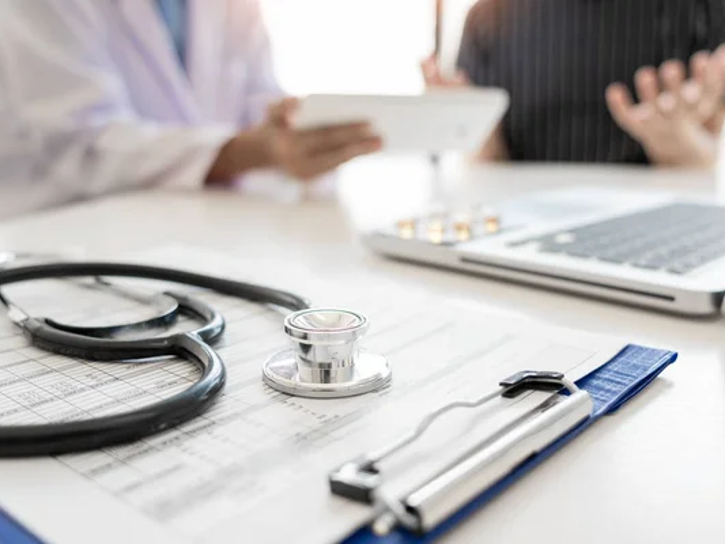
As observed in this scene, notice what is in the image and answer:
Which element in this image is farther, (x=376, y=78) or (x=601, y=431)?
(x=376, y=78)

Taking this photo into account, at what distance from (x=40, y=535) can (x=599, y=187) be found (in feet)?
2.83

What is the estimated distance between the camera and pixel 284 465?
242 millimetres

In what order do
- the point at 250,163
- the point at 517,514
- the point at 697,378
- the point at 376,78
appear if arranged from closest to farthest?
the point at 517,514
the point at 697,378
the point at 250,163
the point at 376,78

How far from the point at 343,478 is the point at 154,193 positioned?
2.51 ft

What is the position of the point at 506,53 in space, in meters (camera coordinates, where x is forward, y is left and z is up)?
(1.85, -0.36, 0.54)

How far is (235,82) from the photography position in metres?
1.25

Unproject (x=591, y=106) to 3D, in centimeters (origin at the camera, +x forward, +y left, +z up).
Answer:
(178, -54, 39)

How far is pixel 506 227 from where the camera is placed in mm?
588

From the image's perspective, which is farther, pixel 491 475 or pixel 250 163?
pixel 250 163

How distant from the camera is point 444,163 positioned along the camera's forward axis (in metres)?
1.25

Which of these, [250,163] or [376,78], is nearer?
[250,163]

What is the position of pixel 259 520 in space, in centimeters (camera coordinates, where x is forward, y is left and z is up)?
(21, 3, -7)

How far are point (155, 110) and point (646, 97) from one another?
776 mm

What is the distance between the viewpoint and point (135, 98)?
110 centimetres

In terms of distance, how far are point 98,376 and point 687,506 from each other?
228 millimetres

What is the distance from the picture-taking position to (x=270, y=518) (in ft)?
0.70

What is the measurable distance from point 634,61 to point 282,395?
168 centimetres

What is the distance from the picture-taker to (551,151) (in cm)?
179

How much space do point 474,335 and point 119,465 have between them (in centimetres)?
19

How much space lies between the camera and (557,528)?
0.75 feet

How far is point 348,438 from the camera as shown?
263mm

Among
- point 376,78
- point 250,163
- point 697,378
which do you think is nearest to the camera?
point 697,378
